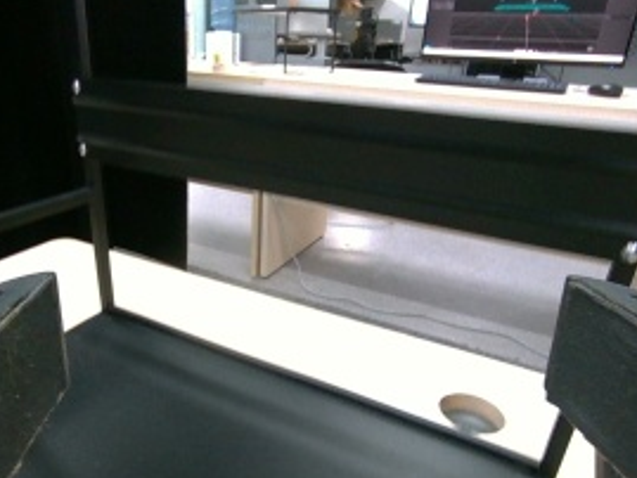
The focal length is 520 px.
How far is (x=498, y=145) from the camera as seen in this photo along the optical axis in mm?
251

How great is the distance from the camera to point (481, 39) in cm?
187.3

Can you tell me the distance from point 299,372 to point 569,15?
1.817 meters

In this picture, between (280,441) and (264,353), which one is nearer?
(280,441)

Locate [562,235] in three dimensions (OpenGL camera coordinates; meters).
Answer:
(0.112, 0.001, -0.254)

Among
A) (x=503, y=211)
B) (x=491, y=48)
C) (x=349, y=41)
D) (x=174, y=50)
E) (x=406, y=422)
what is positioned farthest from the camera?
(x=349, y=41)

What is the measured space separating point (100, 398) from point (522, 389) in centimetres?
30.8

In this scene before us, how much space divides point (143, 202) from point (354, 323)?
98.2cm

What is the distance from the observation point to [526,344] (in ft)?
5.577

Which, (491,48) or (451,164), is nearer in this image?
(451,164)

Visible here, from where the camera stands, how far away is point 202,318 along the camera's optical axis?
17.63 inches

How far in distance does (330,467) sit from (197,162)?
203 millimetres

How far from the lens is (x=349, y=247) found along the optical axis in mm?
2311

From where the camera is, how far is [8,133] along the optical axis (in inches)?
49.14

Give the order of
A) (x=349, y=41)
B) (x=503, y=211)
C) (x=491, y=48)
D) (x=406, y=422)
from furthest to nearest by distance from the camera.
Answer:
1. (x=349, y=41)
2. (x=491, y=48)
3. (x=406, y=422)
4. (x=503, y=211)

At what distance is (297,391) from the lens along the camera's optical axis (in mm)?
366

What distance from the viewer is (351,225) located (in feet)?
8.335

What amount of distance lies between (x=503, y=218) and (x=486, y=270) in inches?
79.29

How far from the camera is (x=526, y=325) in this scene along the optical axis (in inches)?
71.07

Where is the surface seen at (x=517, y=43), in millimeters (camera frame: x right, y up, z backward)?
(659, 655, -1846)

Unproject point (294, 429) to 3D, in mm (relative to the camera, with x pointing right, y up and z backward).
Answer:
(-16, -124, -331)

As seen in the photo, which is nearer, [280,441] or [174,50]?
[280,441]

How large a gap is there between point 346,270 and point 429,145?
6.022ft
